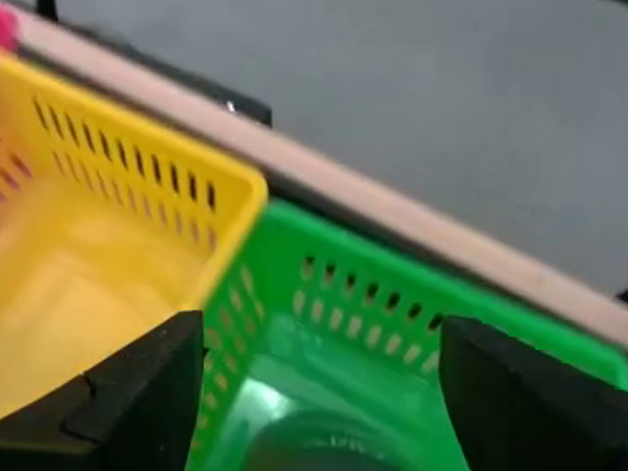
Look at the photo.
Given the spot at column 466, row 73 and the spot at column 376, row 355, return the one farther from the camera. The spot at column 466, row 73 is the more distant one.
From the camera, how far is the spot at column 310, row 251 (centimetres)? 16.6 centimetres or so.
For the log: distance between the spot at column 310, row 251 and the green tray seen at column 403, row 352 (centimetres)? About 5.0 centimetres, straight-line.
Which has more distance from the camera: the green tray seen at column 403, row 352 or the spot at column 537, row 398? That would be the green tray seen at column 403, row 352.
I want to know how far the spot at column 47, row 32 is from the camera. Measure in centimetres. 24.2 centimetres from the camera.
Now find how far the spot at column 537, row 398 is from the spot at column 47, row 32. Measure in centimetres. 25.6 centimetres
The spot at column 279, row 68: more than 200 centimetres from the lens or not? Reply YES or NO. NO.
